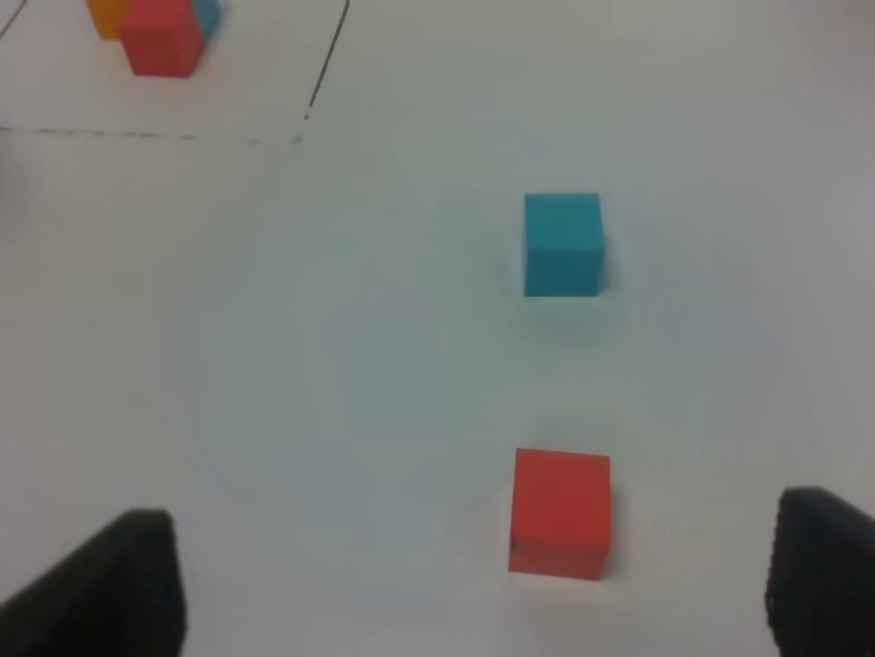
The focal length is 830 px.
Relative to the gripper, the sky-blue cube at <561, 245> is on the right.
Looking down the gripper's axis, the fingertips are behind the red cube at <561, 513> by 177 millimeters.
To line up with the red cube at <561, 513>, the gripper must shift right.
